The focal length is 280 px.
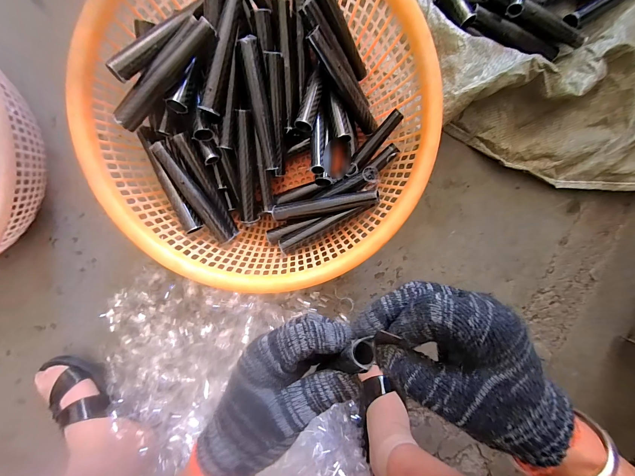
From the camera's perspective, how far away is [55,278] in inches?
18.19

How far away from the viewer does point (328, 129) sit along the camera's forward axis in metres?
0.394

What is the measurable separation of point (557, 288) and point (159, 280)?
2.222 feet

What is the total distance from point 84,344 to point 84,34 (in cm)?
46.2

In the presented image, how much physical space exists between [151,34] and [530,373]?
0.457 metres

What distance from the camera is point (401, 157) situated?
36.6cm

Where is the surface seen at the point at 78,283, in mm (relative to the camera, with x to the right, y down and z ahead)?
(-395, 75, 462)

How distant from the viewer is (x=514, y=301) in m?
0.484

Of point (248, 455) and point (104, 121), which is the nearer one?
point (248, 455)

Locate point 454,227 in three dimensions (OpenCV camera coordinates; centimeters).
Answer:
(23.1, -1.8, 47.1)

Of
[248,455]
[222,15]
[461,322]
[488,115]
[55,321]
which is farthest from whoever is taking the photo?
[55,321]

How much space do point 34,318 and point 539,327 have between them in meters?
0.875

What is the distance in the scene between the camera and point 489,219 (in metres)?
0.464

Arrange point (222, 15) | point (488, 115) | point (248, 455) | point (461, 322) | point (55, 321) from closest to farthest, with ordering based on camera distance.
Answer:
1. point (461, 322)
2. point (248, 455)
3. point (222, 15)
4. point (488, 115)
5. point (55, 321)

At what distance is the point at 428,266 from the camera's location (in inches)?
18.74

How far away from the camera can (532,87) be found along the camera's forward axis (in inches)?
15.22

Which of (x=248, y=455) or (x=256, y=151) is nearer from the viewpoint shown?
(x=248, y=455)

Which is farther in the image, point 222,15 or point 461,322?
point 222,15

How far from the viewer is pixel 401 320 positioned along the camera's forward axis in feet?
0.574

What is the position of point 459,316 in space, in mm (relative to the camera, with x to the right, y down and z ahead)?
(80, 44, 157)

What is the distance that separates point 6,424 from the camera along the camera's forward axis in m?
0.482

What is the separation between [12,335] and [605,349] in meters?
1.035

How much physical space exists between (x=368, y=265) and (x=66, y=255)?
495mm
